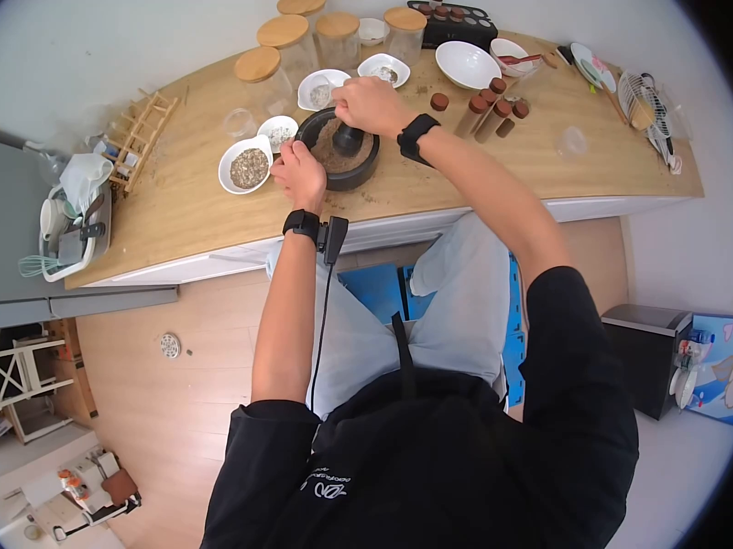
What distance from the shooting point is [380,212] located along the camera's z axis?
1.653 feet

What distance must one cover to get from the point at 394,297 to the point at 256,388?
0.89 m

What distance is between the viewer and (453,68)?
0.49 meters

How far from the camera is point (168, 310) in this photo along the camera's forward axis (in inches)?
50.19

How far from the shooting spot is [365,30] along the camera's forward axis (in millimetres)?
487

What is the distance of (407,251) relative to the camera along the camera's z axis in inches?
49.95

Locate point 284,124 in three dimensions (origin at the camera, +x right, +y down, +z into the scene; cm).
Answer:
(-16.1, -30.9, 50.1)

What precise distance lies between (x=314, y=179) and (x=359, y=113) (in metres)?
0.12

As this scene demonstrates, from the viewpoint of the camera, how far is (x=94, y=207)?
15.39 inches

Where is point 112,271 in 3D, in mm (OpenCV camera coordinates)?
(-644, -7, 502)

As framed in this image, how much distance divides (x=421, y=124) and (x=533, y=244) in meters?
0.20

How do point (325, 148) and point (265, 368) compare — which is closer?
point (265, 368)

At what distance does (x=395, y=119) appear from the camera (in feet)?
1.07

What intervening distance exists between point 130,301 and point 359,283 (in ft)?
4.51

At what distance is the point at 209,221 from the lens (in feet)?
1.65

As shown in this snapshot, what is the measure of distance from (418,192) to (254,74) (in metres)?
0.36

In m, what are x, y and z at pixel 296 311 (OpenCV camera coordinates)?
(-0.081, 0.044, 0.320)

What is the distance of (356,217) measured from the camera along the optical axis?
0.50 metres

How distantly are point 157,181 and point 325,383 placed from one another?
1.970 ft

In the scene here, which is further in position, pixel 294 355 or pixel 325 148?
pixel 325 148
